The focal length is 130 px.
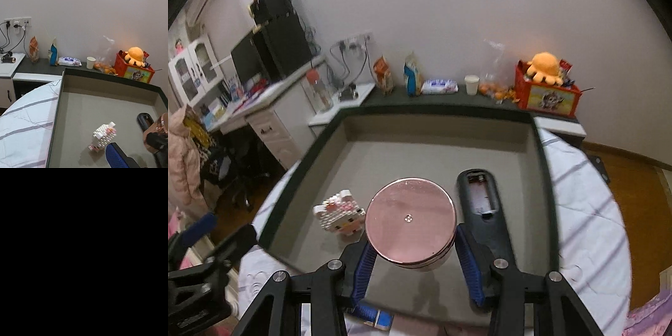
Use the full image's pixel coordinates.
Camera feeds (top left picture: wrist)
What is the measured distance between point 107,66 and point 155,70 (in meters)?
0.608

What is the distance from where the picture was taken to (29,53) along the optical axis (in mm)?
1014

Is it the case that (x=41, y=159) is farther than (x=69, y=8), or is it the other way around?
(x=69, y=8)

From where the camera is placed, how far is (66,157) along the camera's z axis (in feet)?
0.606

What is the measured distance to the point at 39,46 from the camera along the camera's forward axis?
1083 millimetres

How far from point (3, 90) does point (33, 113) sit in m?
0.792

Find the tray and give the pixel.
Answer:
(55,127)

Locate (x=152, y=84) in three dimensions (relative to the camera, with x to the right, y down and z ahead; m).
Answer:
(0.822, -0.032, 1.395)

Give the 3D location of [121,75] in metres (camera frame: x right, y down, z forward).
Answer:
(0.314, -0.079, 1.067)

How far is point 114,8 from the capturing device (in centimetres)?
94.3

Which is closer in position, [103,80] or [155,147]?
[155,147]

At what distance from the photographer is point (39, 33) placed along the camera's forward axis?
1015mm

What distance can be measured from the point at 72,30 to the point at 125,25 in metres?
0.465

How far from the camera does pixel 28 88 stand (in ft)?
2.943

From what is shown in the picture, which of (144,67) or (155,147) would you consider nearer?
(155,147)

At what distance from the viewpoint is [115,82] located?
0.324m

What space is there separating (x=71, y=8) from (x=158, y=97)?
91.7 cm

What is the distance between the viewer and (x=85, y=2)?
2.971 ft
